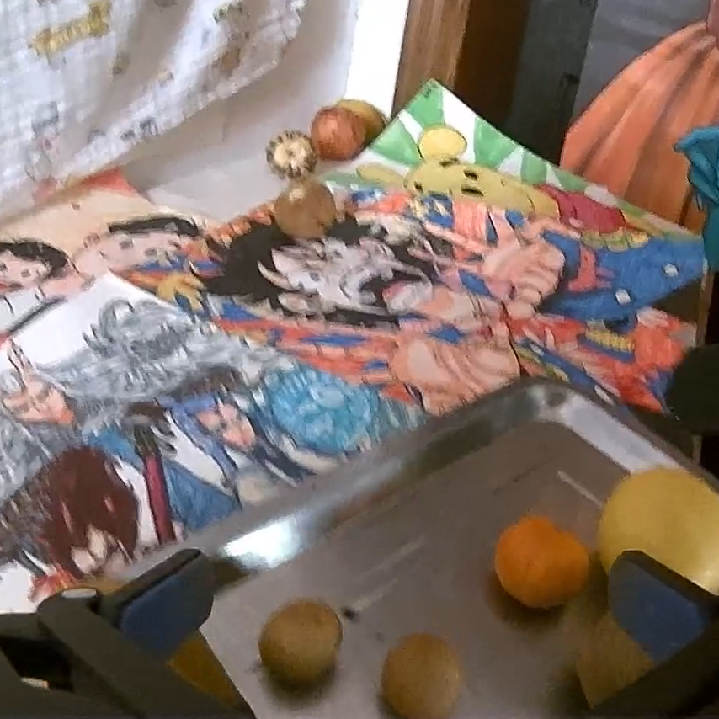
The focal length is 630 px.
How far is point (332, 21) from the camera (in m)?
0.63
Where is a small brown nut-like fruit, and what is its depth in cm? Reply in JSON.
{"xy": [305, 209], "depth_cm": 45.0}
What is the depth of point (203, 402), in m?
0.29
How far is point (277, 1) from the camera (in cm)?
50.8
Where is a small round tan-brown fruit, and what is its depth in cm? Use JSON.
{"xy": [422, 673], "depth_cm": 18.7}
